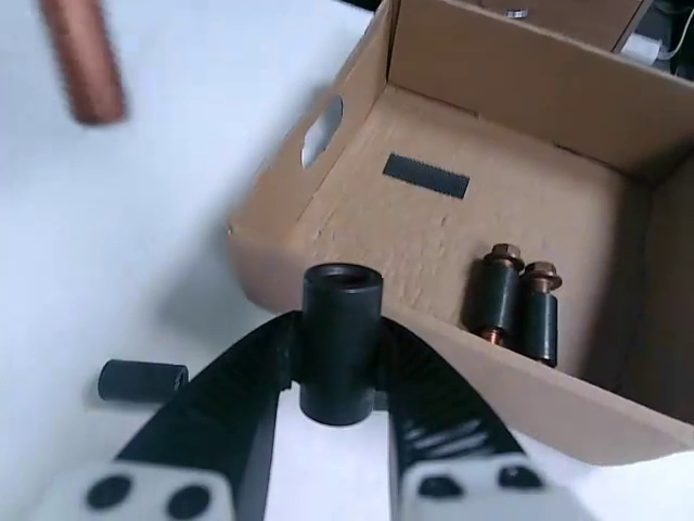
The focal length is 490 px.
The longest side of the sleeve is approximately forty-four millimetres.
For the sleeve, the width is twenty millimetres.
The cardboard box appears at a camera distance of two hundred eighty-three millimetres.
